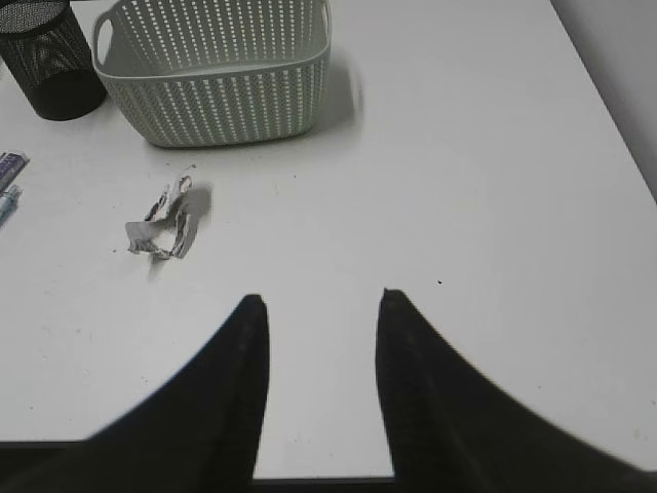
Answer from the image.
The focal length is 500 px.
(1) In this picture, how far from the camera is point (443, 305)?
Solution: That's 37.2 centimetres.
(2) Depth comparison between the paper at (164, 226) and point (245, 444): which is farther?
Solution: The paper at (164, 226) is deeper.
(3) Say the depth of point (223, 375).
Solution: The depth is 8.2 centimetres.
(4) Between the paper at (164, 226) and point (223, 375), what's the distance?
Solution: Estimated: 35.7 centimetres.
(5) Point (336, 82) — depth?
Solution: It's 53.7 centimetres away.
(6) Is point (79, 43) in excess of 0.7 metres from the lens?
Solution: No.
